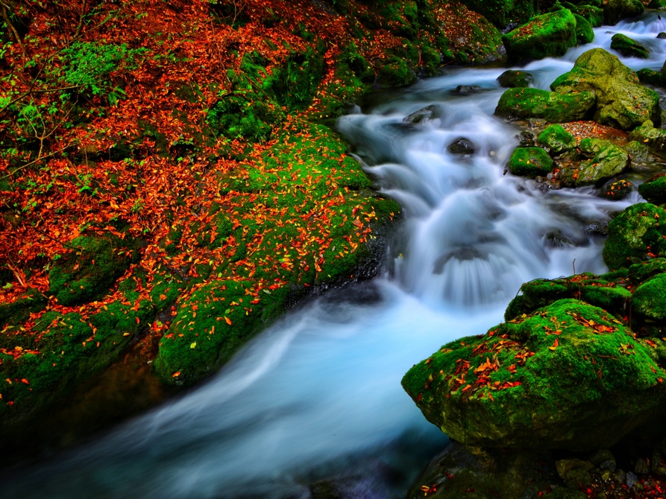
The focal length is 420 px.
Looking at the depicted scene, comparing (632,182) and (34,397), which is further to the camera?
(632,182)

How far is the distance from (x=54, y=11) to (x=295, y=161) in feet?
18.2

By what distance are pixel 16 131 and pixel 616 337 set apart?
849 centimetres

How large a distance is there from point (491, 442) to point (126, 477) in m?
3.83

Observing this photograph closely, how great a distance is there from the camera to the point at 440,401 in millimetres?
3641

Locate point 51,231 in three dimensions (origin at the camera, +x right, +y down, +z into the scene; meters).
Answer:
(-4.00, -0.25, 6.10)

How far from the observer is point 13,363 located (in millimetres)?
4984

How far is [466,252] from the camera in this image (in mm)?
7094

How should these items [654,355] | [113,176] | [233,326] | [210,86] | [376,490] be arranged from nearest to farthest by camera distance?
[654,355], [376,490], [233,326], [113,176], [210,86]

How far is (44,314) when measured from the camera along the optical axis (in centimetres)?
551

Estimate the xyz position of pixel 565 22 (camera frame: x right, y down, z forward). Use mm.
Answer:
(8146, -7941, 14145)

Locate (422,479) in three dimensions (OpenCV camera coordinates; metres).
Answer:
(0.86, 2.20, 3.93)

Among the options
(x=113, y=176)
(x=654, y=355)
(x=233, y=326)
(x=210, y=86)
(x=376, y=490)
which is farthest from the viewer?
(x=210, y=86)

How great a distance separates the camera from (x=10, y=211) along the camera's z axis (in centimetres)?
615

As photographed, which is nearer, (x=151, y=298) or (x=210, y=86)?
(x=151, y=298)

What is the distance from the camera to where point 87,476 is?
4568 millimetres

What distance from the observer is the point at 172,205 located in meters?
6.70

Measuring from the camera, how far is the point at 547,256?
695cm

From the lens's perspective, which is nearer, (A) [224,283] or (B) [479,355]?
(B) [479,355]

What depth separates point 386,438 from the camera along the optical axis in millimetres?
4759

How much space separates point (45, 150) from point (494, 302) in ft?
24.6

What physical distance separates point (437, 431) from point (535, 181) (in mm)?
5928

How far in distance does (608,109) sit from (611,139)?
1101 mm
